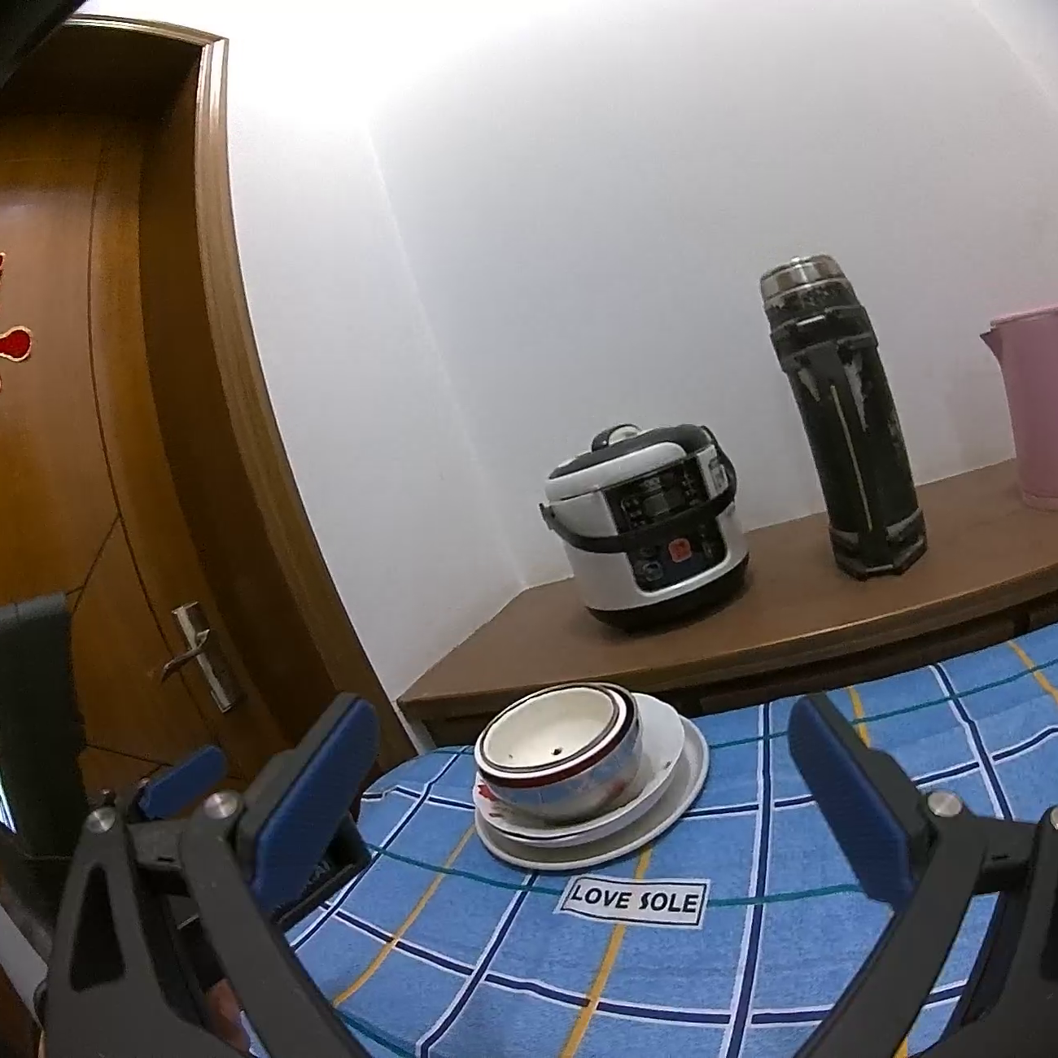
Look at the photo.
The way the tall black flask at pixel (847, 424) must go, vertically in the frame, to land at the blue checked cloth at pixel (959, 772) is down.
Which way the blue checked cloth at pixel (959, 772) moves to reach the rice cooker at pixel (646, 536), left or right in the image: left.
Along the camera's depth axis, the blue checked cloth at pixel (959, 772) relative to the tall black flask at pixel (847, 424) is closer.
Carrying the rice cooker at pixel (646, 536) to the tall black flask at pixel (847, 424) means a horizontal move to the right in the frame.
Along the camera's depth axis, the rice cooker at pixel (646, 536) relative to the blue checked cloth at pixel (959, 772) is farther.
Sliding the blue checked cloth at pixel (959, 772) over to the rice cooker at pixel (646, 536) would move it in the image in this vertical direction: up.
